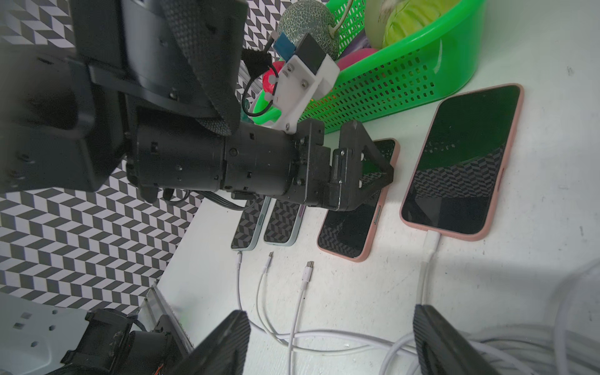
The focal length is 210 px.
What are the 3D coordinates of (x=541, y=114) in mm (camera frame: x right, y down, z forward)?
(195, -62, 175)

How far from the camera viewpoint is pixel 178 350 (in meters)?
0.320

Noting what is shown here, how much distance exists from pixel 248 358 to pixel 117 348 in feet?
0.695

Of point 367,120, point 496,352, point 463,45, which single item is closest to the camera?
point 496,352

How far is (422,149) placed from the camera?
0.221 m

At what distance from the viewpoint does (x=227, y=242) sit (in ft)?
1.304

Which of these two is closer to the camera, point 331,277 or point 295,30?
point 331,277

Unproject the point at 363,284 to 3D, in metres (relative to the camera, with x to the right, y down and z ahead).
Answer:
(0.054, 0.083, 0.204)

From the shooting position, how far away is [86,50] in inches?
4.10

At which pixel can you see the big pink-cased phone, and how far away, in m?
(461,162), 0.190 m

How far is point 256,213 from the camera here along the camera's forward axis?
0.367m

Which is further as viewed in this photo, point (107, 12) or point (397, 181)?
point (397, 181)

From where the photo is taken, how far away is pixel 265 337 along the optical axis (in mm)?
246

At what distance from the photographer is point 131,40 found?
0.104 meters

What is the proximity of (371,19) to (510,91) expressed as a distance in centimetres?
18.3

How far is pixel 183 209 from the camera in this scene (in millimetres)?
636

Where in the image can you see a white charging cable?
(429, 243)

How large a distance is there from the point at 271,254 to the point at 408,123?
24.4cm

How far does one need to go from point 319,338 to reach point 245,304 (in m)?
0.130
